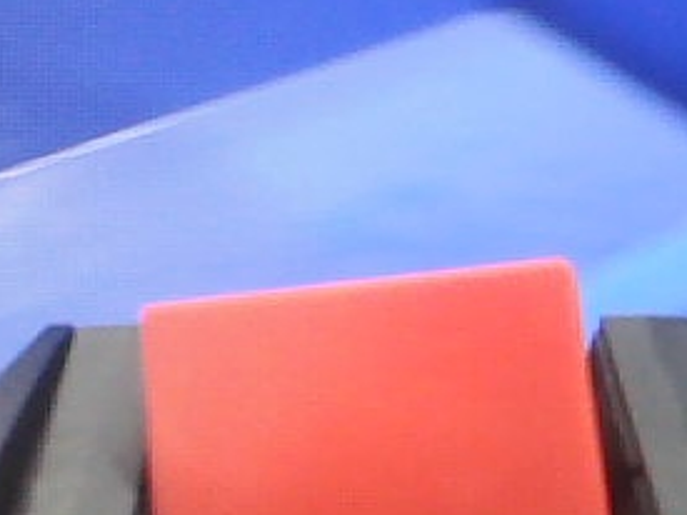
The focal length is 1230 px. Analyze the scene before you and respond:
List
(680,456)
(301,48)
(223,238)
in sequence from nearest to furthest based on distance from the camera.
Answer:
(680,456)
(223,238)
(301,48)

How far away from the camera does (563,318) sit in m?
0.10

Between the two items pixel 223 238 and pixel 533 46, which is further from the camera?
pixel 533 46

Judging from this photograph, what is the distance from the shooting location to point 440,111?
21.59 inches

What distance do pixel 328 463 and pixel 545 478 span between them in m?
0.02

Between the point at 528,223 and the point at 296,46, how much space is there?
0.480ft

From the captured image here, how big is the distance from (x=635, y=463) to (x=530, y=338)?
0.46 inches

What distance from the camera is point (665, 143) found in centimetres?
52.9

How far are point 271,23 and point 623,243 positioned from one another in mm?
185

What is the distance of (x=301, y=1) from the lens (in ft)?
1.79

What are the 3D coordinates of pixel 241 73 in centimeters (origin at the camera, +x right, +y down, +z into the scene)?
(-4.6, -8.2, 54.9)

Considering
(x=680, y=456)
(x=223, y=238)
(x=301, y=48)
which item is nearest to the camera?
(x=680, y=456)

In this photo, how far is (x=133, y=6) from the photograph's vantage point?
501mm

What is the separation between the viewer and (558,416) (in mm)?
96

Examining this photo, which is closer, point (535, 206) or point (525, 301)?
point (525, 301)

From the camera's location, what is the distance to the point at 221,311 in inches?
3.83

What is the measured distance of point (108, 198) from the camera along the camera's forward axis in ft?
1.64

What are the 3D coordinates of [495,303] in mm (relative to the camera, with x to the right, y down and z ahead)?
(12, 4, 97)

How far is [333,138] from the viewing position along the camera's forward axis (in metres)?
0.53

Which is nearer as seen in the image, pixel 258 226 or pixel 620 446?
pixel 620 446

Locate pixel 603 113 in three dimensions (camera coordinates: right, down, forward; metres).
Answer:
(0.117, -0.064, 0.547)

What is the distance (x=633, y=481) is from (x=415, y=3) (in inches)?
20.20
